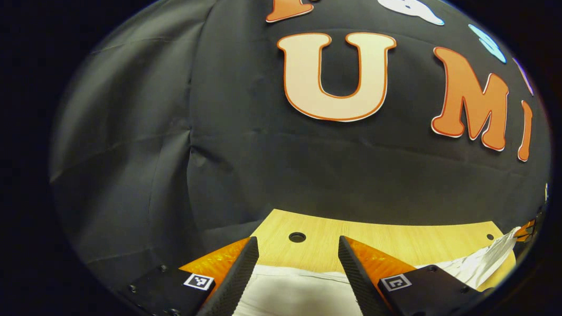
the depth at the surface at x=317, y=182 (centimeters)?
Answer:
53 centimeters
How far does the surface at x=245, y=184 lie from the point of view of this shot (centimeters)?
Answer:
61 centimeters
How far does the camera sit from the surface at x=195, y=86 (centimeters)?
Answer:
50 centimeters
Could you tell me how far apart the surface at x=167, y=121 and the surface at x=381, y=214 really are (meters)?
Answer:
0.82 meters
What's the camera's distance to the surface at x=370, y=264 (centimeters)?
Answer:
8 centimeters
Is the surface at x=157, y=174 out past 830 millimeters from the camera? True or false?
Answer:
False
